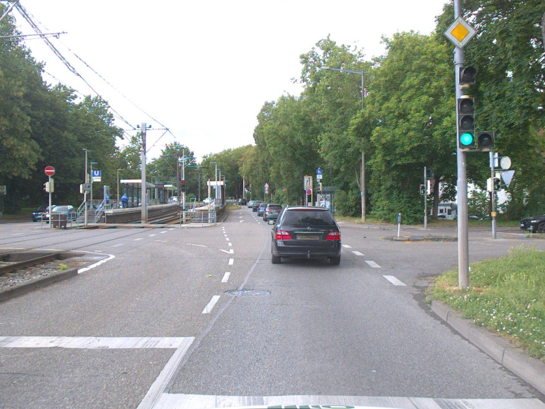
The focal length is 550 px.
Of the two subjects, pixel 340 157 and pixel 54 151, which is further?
pixel 54 151

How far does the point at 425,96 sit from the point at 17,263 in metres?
28.1

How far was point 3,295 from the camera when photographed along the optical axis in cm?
860

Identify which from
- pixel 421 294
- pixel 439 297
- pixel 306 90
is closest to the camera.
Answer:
pixel 439 297

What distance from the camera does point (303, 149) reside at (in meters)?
59.6

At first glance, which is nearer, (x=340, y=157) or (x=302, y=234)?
(x=302, y=234)

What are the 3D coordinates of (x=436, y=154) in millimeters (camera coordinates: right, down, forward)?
(10873, -3180, 36239)

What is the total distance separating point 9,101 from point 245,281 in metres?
55.6

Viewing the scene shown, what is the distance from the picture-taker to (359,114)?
3818cm

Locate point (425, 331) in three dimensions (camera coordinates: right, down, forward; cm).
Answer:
(190, 150, 678)

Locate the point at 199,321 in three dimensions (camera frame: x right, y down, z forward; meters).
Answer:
(-0.96, 1.47, 7.28)

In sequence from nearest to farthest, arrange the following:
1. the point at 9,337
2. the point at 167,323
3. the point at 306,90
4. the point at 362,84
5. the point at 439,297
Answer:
the point at 9,337, the point at 167,323, the point at 439,297, the point at 362,84, the point at 306,90

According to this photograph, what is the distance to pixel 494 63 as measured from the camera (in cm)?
1233

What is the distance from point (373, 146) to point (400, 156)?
3.55m

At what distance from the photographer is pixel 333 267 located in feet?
45.1

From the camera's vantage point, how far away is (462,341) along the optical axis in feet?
20.9

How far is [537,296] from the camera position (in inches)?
282

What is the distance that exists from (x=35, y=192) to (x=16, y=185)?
1254 centimetres

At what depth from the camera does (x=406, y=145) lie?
35087 mm

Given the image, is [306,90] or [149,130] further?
[306,90]

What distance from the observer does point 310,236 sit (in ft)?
42.9

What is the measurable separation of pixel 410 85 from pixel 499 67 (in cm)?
2581

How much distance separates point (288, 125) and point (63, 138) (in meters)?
27.4
